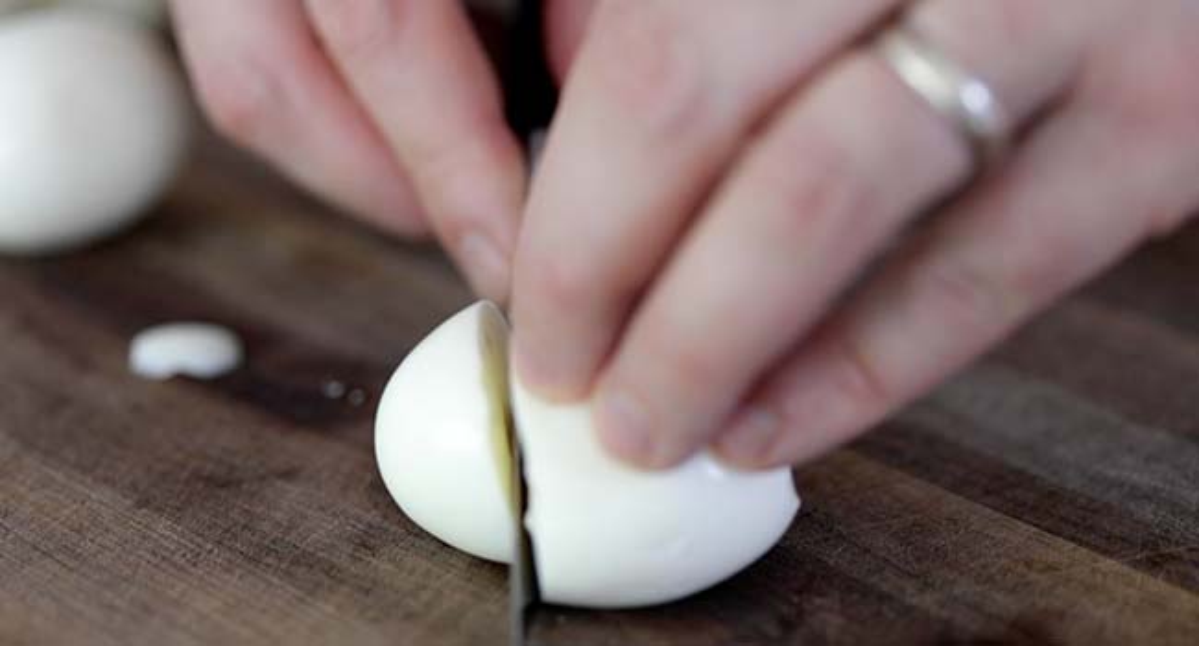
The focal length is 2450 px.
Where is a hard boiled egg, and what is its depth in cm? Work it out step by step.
Location: (565, 480)
Edges: (380, 399), (746, 565)
Span in the image = √((746 - 380)² + (565 - 399)²) = 402 px
True span ≈ 5.5 cm
Distance from the camera = focal length × true span / span in the image = 2450 × 5.5 / 402 = 33.5 cm
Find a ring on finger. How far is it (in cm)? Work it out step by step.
Location: (949, 93)
Edges: (886, 30), (1006, 150)
Span in the image = √((1006 - 886)² + (150 - 30)²) = 170 px
True span ≈ 2.0 cm
Distance from the camera = focal length × true span / span in the image = 2450 × 2.0 / 170 = 28.8 cm
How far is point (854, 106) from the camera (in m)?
0.29
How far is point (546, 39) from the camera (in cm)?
40.2
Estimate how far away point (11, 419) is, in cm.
39.1
